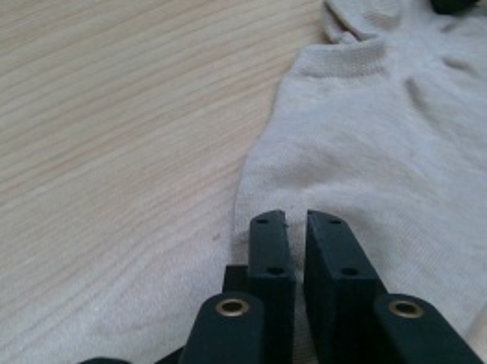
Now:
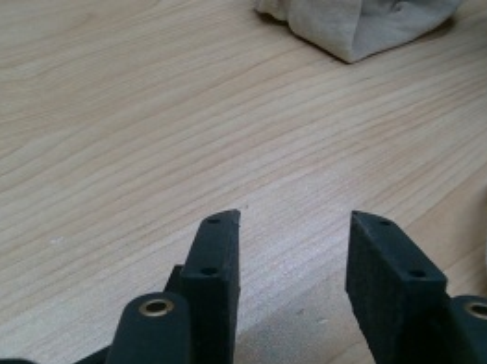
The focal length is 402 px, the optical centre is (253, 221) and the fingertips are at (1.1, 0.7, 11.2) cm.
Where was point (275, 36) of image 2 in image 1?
out of view
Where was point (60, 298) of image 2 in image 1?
out of view
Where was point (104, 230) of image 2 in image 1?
[15, 160]
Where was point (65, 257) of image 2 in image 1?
out of view
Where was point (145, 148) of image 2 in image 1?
[64, 77]
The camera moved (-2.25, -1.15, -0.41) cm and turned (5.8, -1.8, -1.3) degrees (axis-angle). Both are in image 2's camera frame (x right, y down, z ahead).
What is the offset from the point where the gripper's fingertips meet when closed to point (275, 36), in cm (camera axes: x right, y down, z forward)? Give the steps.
Match in image 1: out of view, so can't triangulate
Depth by eye ≈ 22.3 cm
Right of the camera = (x − centre x) × depth ÷ focal length = (275 − 253) × 22.3 ÷ 402 = 1.2 cm
Down from the camera = (y − centre y) × depth ÷ focal length = (36 − 221) × 22.3 ÷ 402 = -10.3 cm
Offset = (right, down, depth) − fingertips = (1.2, -10.3, 22.3) − (1.1, 0.7, 11.2) = (0.1, -11.0, 11.1) cm
Between the fingers? no
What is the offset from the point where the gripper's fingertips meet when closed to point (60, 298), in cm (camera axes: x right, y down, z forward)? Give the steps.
Match in image 1: out of view, so can't triangulate
Depth by eye ≈ 12.4 cm
Right of the camera = (x − centre x) × depth ÷ focal length = (60 − 253) × 12.4 ÷ 402 = -6.0 cm
Down from the camera = (y − centre y) × depth ÷ focal length = (298 − 221) × 12.4 ÷ 402 = 2.4 cm
Offset = (right, down, depth) − fingertips = (-6.0, 2.4, 12.4) − (1.1, 0.7, 11.2) = (-7.1, 1.7, 1.2) cm
Between the fingers? no
